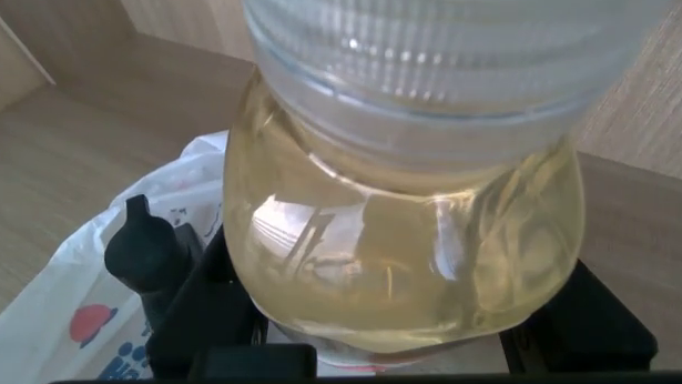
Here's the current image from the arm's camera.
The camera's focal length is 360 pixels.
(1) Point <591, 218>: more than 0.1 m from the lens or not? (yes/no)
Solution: Yes
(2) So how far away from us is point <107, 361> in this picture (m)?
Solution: 0.247 m
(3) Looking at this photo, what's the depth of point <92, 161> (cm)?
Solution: 40.1 cm
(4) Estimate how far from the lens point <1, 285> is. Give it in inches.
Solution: 12.2 in
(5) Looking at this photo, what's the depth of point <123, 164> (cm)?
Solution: 39.4 cm
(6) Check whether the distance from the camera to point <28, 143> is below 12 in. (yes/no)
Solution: No
